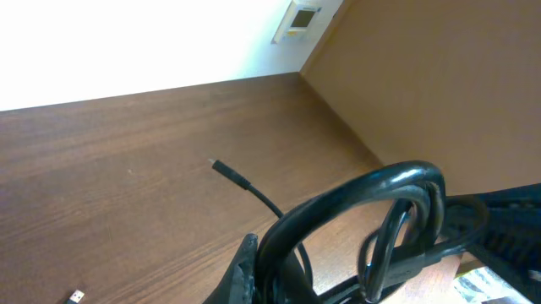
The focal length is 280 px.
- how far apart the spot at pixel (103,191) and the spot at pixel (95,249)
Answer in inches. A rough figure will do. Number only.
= 4
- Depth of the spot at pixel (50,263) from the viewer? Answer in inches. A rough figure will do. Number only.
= 15
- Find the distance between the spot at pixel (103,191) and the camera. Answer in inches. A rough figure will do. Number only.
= 19
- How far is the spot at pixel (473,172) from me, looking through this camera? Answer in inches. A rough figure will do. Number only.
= 29
